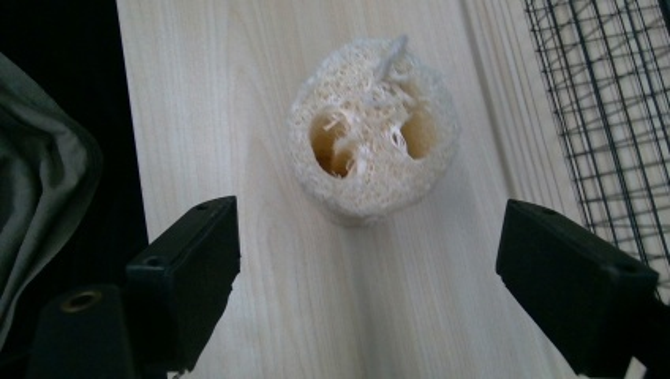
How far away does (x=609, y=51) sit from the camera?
20.3 cm

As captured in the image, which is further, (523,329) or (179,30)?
(179,30)

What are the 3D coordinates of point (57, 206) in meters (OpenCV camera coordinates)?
(-0.221, 0.014, 0.273)

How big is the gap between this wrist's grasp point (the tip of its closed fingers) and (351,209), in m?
0.010

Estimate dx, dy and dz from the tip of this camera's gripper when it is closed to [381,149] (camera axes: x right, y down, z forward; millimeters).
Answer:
(8, -21, 9)

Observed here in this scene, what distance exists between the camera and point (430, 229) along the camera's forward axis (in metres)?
0.195

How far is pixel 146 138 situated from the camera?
202 millimetres

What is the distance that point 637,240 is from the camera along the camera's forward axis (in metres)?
0.191

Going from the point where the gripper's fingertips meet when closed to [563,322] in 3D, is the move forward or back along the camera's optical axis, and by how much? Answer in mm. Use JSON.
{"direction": "back", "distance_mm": 38}

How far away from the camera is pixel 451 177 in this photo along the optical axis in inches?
7.79

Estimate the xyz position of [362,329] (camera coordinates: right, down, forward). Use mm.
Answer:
(16, 77, 189)

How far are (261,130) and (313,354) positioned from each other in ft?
0.426

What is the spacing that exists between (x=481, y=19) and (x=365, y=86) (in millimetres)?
137

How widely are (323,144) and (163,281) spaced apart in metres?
0.076

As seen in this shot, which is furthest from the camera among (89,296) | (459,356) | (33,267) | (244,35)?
(33,267)

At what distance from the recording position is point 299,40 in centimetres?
20.8

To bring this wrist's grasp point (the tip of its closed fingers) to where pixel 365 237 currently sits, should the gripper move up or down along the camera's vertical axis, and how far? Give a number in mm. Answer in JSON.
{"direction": "down", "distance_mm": 21}

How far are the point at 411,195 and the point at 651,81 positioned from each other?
0.623ft

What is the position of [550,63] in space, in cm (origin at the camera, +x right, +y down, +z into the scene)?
(13.0, -7.5, 20.4)

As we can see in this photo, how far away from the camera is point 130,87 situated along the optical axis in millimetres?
206

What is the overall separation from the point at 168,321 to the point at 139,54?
0.653 feet

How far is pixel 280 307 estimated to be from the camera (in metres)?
0.190

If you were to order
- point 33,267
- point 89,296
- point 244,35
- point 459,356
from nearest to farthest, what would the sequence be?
point 89,296, point 459,356, point 244,35, point 33,267

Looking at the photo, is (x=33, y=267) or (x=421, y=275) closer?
(x=421, y=275)

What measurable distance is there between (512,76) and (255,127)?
6.15 inches

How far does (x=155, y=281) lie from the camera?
6.3 centimetres

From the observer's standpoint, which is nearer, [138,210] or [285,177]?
[285,177]
